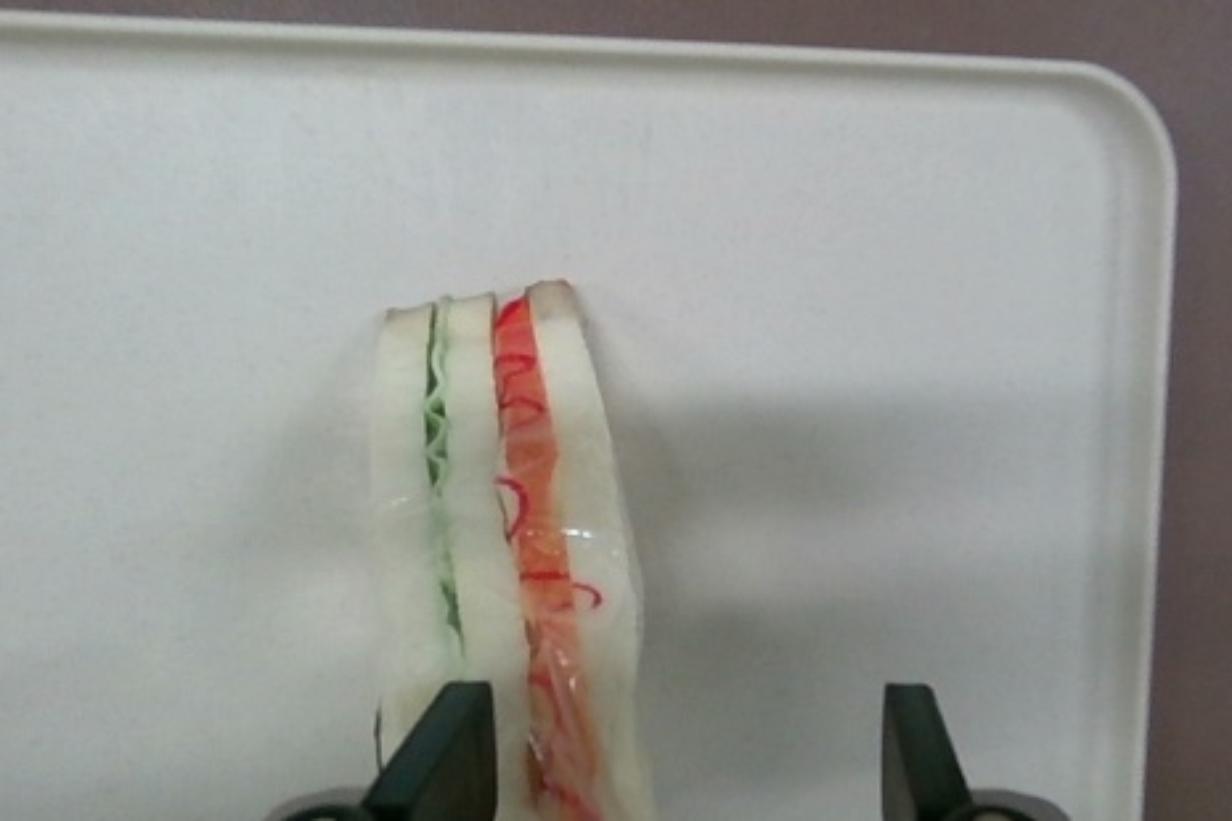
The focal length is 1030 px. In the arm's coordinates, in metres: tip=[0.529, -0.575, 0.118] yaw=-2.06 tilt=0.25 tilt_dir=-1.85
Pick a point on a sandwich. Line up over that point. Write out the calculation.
Sandwich: pixel (512, 597)
Going straight down, the gripper lands at: (650, 622)
Error right in the image ≈ -0.027 m
Error up in the image ≈ 0.007 m
Image right, in the arm's axes = (cos(yaw), sin(yaw)) = (cos(-2.06), sin(-2.06)) = (-0.470, -0.883)
Image up, in the arm's axes = (-sin(yaw), cos(yaw)) = (0.883, -0.470)
Move = error right × image right + error up × image up = -0.027 × (-0.470, -0.883) + 0.007 × (0.883, -0.470) = (0.019, 0.021) m
New position = tip + move = (0.529, -0.575) + (0.019, 0.021) = (0.548, -0.554) m
Distance to move = √(0.019² + 0.021²) = 0.028 m
Lined up before moving (within 0.02 m)? 0.028 ≥ 0.02, so no
